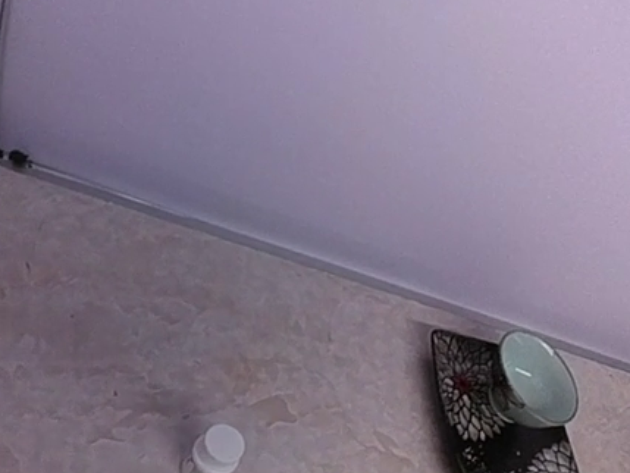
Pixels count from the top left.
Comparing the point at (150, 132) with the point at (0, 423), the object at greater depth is the point at (150, 132).
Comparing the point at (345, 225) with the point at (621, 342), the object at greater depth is the point at (621, 342).
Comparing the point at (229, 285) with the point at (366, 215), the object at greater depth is the point at (366, 215).
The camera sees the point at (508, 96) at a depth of 48.7 cm.
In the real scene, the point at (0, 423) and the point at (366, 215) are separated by 42.7 cm, point to point.
